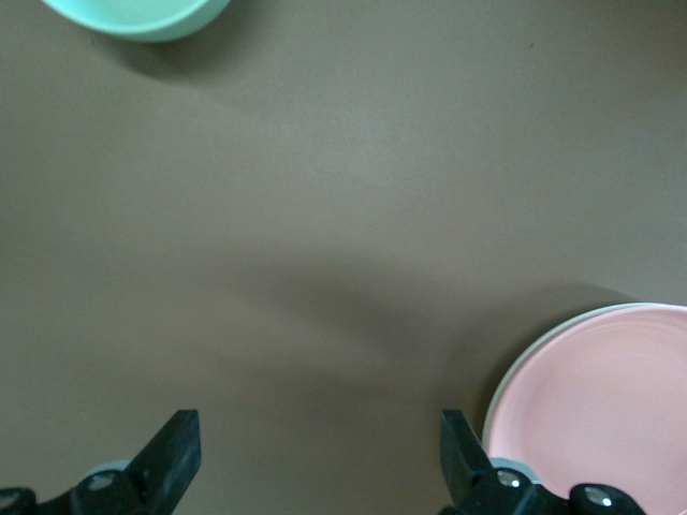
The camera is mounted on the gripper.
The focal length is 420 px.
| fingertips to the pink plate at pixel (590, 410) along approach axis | 12.1 cm |
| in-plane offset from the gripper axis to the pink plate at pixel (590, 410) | 18.1 cm to the right; 5.2 cm down |
